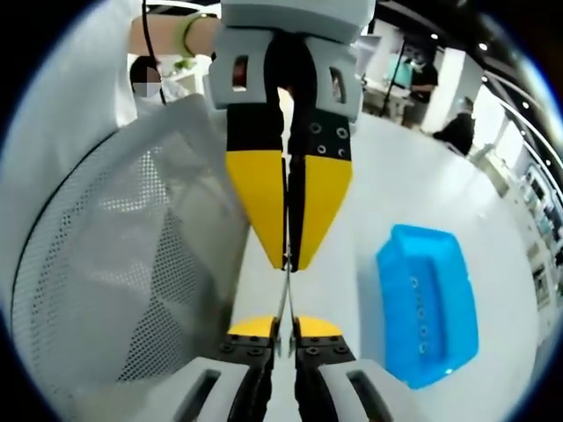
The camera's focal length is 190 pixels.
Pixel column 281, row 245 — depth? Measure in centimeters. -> approx. 7.0 cm
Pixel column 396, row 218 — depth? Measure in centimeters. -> approx. 25.4 cm
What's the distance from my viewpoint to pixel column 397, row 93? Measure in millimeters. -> approx. 1352 mm
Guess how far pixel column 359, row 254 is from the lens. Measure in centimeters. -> approx. 21.2 cm
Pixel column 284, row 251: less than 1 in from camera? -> no
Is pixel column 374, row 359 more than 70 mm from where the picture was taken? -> yes
